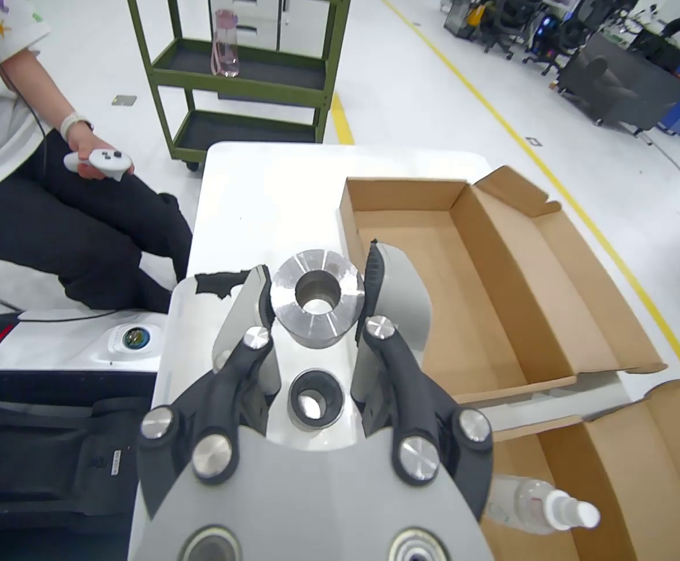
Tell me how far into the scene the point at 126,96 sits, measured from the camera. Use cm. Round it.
143 cm
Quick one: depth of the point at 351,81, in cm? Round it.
194 cm
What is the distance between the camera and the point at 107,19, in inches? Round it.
75 in
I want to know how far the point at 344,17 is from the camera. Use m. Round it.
0.75 m
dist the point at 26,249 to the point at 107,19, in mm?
2945 mm
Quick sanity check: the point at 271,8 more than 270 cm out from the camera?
no
